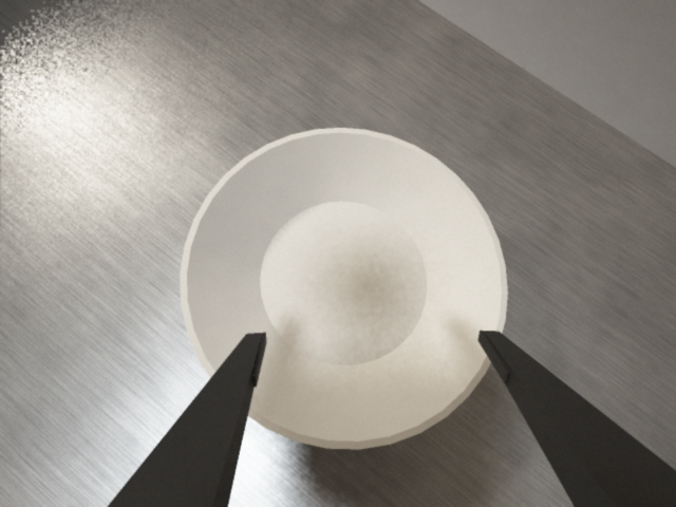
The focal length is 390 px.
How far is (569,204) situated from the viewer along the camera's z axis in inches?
9.02

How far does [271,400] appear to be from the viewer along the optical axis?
0.551ft

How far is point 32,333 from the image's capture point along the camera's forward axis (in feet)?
0.604

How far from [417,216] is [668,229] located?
152mm

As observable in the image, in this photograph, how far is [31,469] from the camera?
169mm

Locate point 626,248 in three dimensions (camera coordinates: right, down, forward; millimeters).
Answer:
(164, -3, 224)

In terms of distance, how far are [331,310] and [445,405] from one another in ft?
0.220

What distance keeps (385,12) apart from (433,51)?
0.139ft

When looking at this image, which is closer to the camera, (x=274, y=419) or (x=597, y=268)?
(x=274, y=419)

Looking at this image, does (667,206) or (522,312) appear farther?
(667,206)

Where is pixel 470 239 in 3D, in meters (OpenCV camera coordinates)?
(0.067, -0.007, 0.198)

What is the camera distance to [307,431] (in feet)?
0.533

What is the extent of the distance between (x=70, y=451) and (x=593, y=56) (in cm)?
144.0

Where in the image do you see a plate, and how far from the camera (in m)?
(345, 285), 0.199 m

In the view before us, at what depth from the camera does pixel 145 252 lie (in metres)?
0.200

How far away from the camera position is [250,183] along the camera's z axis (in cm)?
19.6

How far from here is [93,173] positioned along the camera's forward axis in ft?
0.687

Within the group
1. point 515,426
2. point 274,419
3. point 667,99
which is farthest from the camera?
point 667,99
